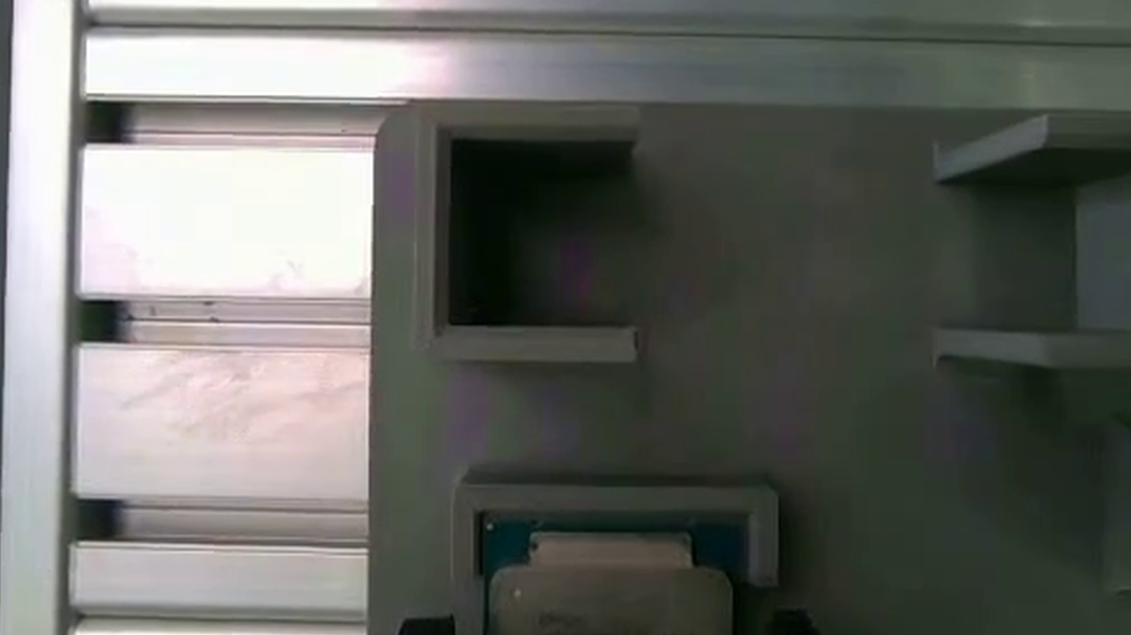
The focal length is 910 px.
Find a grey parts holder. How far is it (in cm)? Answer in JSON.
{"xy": [1109, 226], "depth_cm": 16.1}
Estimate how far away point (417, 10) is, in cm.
18.1
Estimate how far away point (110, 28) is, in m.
0.181
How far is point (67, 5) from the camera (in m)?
0.180
